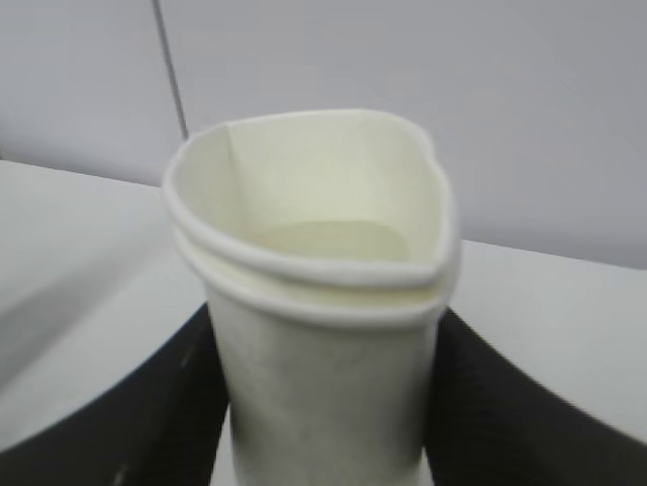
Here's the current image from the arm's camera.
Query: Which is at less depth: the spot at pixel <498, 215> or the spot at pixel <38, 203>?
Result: the spot at pixel <498, 215>
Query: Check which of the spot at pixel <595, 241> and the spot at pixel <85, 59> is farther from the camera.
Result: the spot at pixel <85, 59>
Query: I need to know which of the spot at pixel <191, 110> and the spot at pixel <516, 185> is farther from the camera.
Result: the spot at pixel <191, 110>
